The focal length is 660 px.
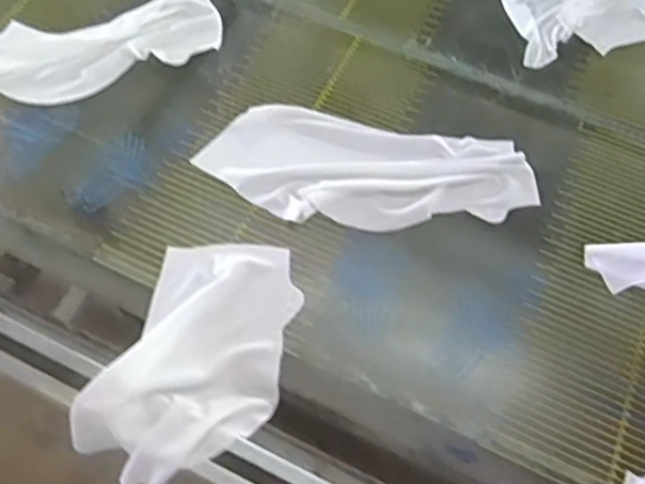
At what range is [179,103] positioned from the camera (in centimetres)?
93.9

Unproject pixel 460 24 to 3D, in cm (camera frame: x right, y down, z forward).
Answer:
(22.2, -35.1, 103.7)

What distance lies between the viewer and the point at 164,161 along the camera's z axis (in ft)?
2.900

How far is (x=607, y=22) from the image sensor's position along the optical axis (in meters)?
1.054

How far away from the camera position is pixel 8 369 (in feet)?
2.362

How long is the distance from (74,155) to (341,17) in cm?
45.8

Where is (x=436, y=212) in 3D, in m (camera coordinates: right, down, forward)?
(0.148, -0.040, 0.858)

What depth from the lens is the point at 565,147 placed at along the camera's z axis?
0.943 meters

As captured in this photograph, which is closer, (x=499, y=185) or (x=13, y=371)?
(x=13, y=371)

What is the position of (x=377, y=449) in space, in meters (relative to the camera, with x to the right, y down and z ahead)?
(0.060, 0.226, 0.748)

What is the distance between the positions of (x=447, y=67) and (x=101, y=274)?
0.582 meters

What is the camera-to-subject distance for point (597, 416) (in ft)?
2.544

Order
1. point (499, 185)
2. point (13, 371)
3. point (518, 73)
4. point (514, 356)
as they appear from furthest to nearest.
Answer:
point (518, 73) → point (499, 185) → point (514, 356) → point (13, 371)

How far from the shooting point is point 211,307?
30.40 inches

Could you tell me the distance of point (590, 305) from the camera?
837 millimetres

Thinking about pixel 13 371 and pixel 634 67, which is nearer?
pixel 13 371

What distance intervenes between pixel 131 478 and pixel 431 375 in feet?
1.146

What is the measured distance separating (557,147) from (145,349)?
2.041 ft

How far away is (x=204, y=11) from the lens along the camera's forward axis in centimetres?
101.5

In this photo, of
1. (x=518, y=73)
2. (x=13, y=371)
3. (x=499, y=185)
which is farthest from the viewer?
(x=518, y=73)

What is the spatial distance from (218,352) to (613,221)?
555 mm

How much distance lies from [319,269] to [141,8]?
0.508m

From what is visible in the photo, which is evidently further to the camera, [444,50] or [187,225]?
[444,50]
